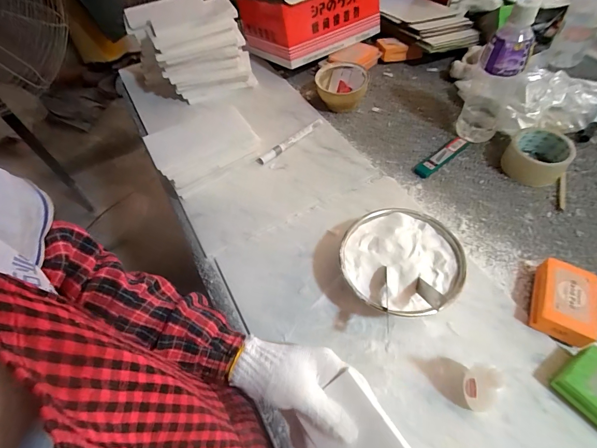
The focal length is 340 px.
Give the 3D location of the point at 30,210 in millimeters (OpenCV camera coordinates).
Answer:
(-203, -9, 264)

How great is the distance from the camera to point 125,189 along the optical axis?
172.8cm

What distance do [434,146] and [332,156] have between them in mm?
179

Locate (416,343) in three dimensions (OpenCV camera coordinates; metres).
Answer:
(0.140, 0.142, 0.387)

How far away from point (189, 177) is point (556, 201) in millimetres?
568

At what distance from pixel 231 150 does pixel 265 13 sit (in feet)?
1.178

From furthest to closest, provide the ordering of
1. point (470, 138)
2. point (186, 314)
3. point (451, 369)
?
point (470, 138), point (451, 369), point (186, 314)

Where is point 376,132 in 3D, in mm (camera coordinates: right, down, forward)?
(144, -167, 627)

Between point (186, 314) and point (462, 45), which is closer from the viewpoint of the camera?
point (186, 314)

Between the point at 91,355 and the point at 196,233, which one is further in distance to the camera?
the point at 196,233

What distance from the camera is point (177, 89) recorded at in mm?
696

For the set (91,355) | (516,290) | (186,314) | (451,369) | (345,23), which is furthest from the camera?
(345,23)

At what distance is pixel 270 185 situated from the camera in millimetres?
559

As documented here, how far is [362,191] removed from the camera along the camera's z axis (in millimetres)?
538

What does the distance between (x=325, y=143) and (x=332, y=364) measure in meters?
0.394

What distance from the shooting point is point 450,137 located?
59.6cm

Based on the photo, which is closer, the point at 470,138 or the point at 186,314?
the point at 186,314

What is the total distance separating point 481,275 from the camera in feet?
1.422

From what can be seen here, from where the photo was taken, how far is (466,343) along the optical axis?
380 millimetres

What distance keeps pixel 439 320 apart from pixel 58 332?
37.6 cm

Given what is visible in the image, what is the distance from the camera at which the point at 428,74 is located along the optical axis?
718mm

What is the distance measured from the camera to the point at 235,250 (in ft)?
1.621

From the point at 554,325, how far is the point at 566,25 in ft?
2.119
